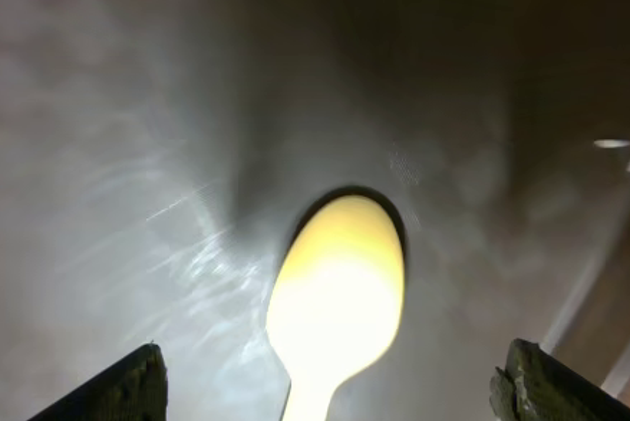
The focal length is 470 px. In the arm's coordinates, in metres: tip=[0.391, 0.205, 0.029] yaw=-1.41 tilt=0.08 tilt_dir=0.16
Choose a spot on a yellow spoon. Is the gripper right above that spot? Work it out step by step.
Yellow spoon: pixel (337, 290)
Spot straight below the gripper: (325, 315)
Error right in the picture ≈ 0.003 m
Error up in the picture ≈ 0.007 m
Picture right, in the arm's axes = (cos(yaw), sin(yaw)) = (cos(-1.41), sin(-1.41)) = (0.160, -0.987)
Picture up, in the arm's axes = (-sin(yaw), cos(yaw)) = (0.987, 0.160)
Move = error right * picture right + error up * picture up = 0.003 * (0.160, -0.987) + 0.007 * (0.987, 0.160) = (0.007, -0.002) m
Target = tip + move = (0.391, 0.205) + (0.007, -0.002) = (0.398, 0.203) m
Length of the move = sqrt(0.007^2 + (-0.002)^2) = 0.007 m
Lined up (within 0.02 m)? 0.007 < 0.02, so yes
